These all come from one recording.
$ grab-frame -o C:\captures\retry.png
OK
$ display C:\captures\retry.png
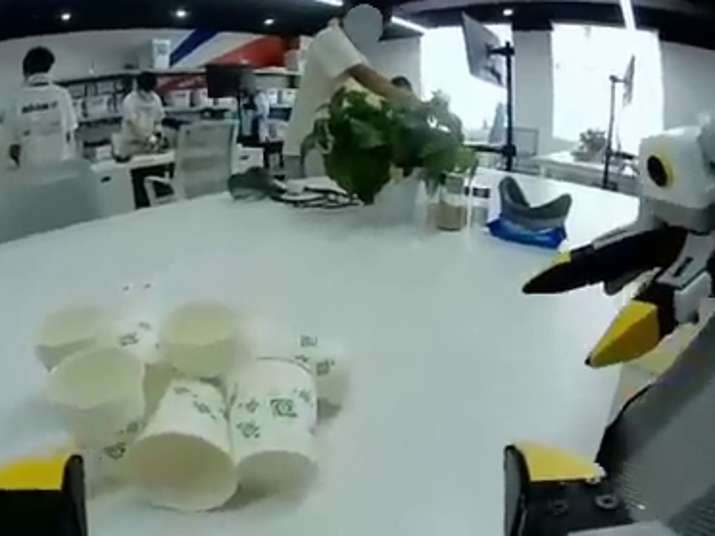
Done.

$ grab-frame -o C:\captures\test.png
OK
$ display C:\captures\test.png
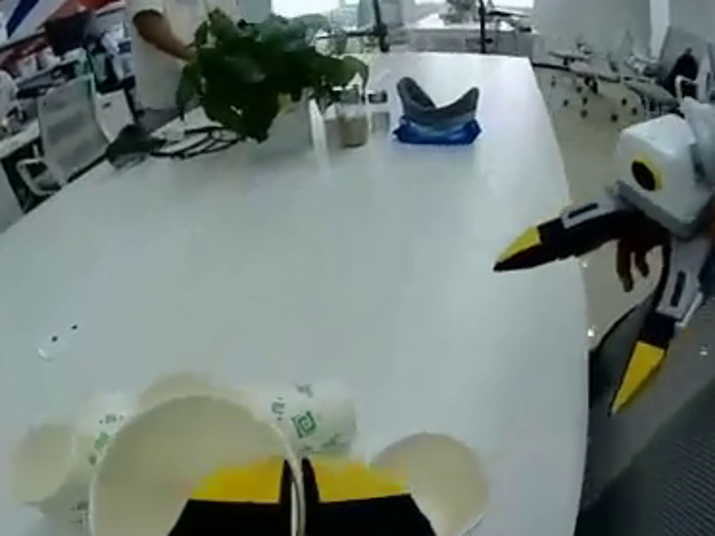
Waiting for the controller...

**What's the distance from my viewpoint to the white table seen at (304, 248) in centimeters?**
Approx. 54.7 cm

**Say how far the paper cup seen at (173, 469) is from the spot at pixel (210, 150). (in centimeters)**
Approx. 92.0 cm

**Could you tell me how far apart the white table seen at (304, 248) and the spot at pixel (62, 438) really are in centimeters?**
Approx. 38.5 cm

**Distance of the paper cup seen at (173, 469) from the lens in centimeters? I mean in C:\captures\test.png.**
Approx. 11.6 cm

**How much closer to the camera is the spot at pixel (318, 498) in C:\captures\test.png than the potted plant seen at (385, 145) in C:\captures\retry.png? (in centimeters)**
72.7 cm

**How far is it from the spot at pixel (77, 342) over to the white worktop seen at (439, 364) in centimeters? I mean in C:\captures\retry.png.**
Approx. 34.2 cm

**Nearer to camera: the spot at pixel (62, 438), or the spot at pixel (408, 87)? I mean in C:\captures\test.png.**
The spot at pixel (62, 438)

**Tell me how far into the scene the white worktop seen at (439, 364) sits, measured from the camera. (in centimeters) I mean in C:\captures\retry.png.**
Approx. 41.1 cm

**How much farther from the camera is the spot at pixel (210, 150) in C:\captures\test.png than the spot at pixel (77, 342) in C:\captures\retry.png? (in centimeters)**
64.7 cm

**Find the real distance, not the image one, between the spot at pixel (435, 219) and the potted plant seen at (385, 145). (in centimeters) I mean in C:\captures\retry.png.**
Approx. 21.2 cm

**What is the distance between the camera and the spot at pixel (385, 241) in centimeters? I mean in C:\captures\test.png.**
Approx. 54.1 cm

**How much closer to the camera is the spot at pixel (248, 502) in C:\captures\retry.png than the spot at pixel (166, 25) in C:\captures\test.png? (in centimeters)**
89.9 cm

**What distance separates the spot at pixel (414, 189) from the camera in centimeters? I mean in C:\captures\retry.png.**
Approx. 93.6 cm

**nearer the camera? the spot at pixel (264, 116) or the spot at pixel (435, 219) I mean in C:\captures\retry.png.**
The spot at pixel (435, 219)

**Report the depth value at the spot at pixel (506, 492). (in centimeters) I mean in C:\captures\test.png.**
Approx. 26.7 cm

